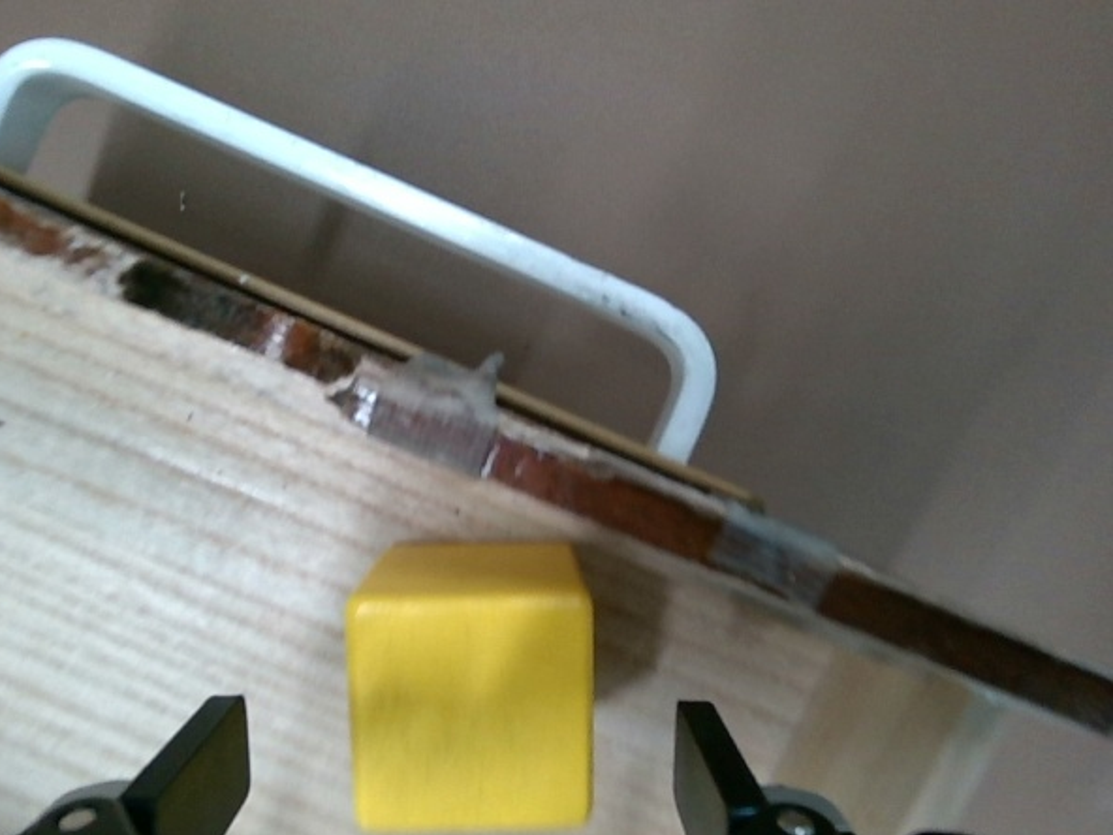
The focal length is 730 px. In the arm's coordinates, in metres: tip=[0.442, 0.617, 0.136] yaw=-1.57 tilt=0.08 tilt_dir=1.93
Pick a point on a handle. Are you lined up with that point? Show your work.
Handle: pixel (382, 189)
Where the gripper would land: (468, 719)
Offset right in the image ≈ -0.016 m
Offset up in the image ≈ 0.115 m
Image right, in the arm's axes = (cos(yaw), sin(yaw)) = (cos(-1.57), sin(-1.57)) = (0.001, -1.000)
Image up, in the arm's axes = (-sin(yaw), cos(yaw)) = (1.000, 0.001)
Move = offset right × image right + offset up × image up = -0.016 × (0.001, -1.000) + 0.115 × (1.000, 0.001) = (0.115, 0.016) m
Goal = tip + move = (0.442, 0.617) + (0.115, 0.016) = (0.557, 0.633) m
Length of the move = √(0.115² + 0.016²) = 0.116 m
Lined up (within 0.02 m)? 0.116 ≥ 0.02, so no
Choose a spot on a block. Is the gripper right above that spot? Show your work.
Block: pixel (470, 711)
Where the gripper would land: (468, 719)
Offset right in the image ≈ 0.003 m
Offset up in the image ≈ 0.011 m
Image right, in the arm's axes = (cos(yaw), sin(yaw)) = (cos(-1.57), sin(-1.57)) = (0.001, -1.000)
Image up, in the arm's axes = (-sin(yaw), cos(yaw)) = (1.000, 0.001)
Move = offset right × image right + offset up × image up = 0.003 × (0.001, -1.000) + 0.011 × (1.000, 0.001) = (0.011, -0.003) m
Goal = tip + move = (0.442, 0.617) + (0.011, -0.003) = (0.453, 0.614) m
Length of the move = √(0.011² + (-0.003)²) = 0.011 m
Lined up (within 0.02 m)? 0.011 < 0.02, so yes
